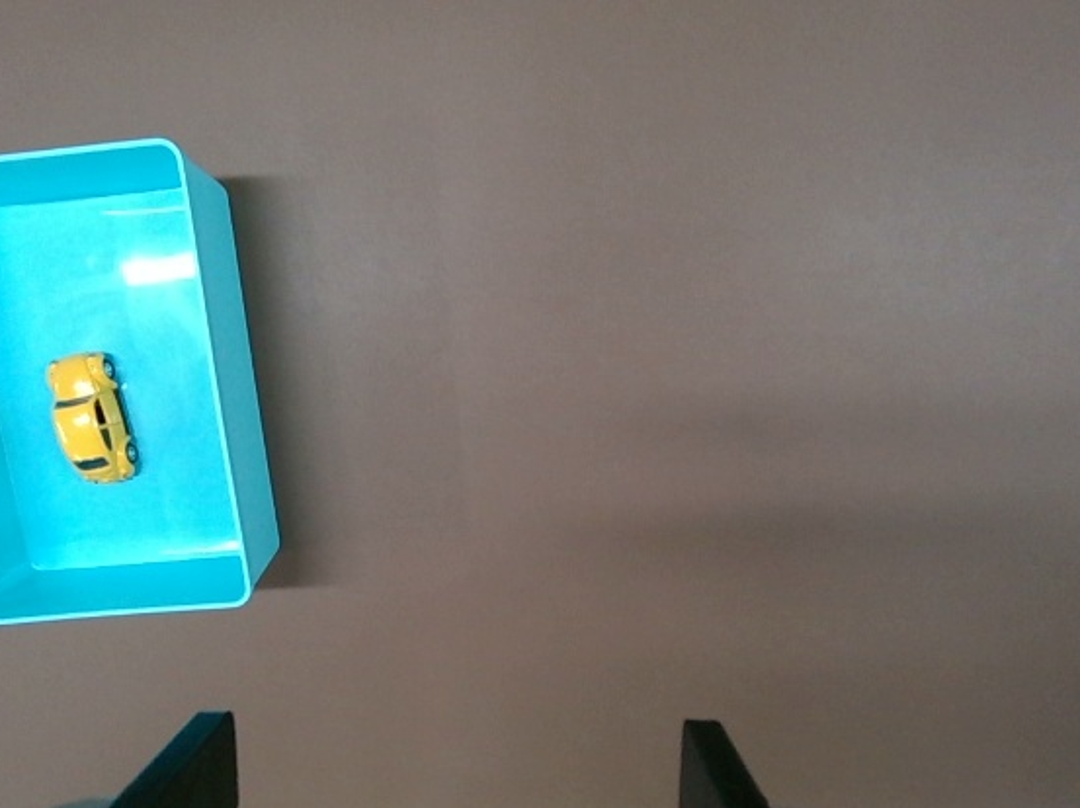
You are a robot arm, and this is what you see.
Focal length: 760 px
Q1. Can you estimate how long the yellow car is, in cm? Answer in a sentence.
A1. Measured along its longest side, the yellow car is about 10.2 centimeters.

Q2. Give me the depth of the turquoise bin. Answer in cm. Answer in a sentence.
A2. In this image, the depth of the turquoise bin is roughly 59.9 centimeters.

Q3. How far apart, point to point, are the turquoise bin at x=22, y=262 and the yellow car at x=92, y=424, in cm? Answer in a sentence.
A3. Taking depth into account, the turquoise bin at x=22, y=262 and the yellow car at x=92, y=424 are 14.7 centimeters apart.

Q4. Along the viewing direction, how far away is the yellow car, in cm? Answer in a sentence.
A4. The yellow car lies at roughly 58.5 centimeters from the camera.

